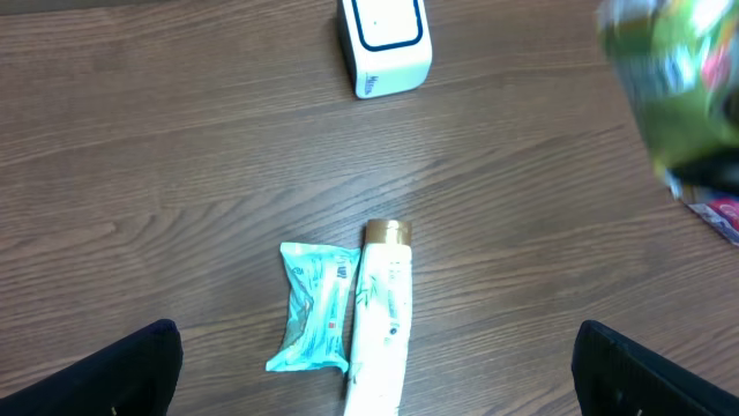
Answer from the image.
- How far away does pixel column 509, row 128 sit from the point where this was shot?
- Approximately 478 millimetres.
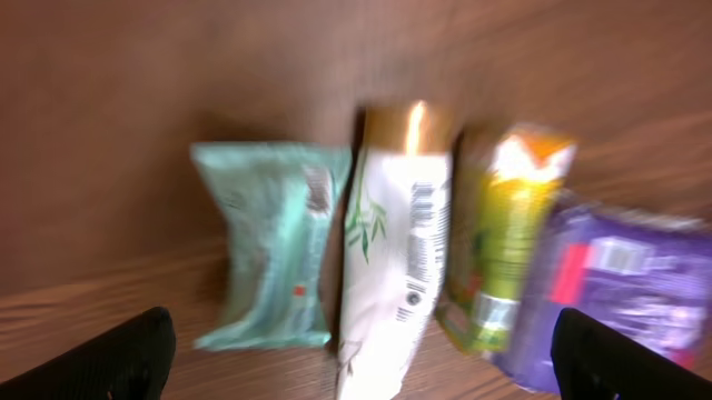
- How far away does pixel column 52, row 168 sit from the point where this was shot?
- Approximately 204 millimetres.
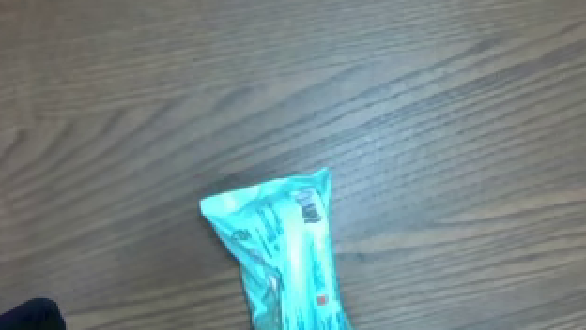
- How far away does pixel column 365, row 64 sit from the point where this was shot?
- Approximately 430 millimetres.
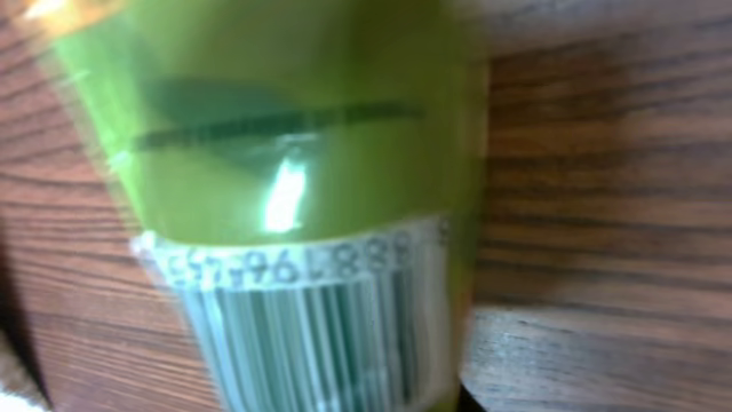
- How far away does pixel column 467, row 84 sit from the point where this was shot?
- Approximately 83 millimetres.
